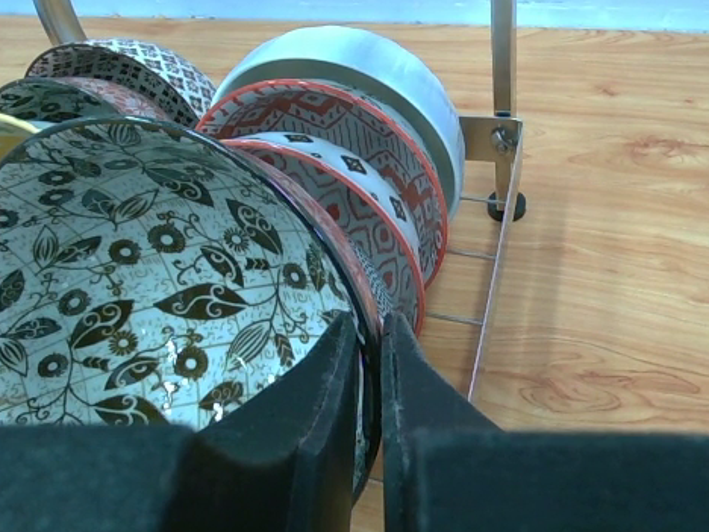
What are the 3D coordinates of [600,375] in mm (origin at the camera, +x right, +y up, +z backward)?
(120, -53, -281)

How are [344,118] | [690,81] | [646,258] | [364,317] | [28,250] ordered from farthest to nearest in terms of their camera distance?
[690,81]
[646,258]
[344,118]
[28,250]
[364,317]

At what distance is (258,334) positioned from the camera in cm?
18.5

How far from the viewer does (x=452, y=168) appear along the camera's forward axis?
0.802 feet

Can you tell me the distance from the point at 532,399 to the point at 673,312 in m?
0.09

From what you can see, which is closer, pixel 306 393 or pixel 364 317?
pixel 306 393

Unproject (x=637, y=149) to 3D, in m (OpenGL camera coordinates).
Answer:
(0.188, 0.078, -0.376)

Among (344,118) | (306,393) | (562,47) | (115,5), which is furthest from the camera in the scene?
(115,5)

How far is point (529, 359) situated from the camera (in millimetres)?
293

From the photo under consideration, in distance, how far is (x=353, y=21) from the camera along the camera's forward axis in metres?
0.56

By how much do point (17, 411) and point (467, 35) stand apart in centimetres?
45.0

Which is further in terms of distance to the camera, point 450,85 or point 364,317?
point 450,85

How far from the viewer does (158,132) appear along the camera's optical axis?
15.1 cm

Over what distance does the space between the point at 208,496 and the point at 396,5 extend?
22.59 inches

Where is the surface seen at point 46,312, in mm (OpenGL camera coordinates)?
(-91, -14, -180)

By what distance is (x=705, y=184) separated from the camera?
34.6 centimetres

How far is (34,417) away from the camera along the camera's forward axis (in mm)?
174

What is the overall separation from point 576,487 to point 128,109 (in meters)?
0.27

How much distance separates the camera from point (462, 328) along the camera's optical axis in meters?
0.31

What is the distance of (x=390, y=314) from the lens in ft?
0.47

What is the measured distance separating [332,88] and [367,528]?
184mm

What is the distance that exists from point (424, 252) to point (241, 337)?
85 millimetres

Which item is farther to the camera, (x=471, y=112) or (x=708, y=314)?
(x=471, y=112)
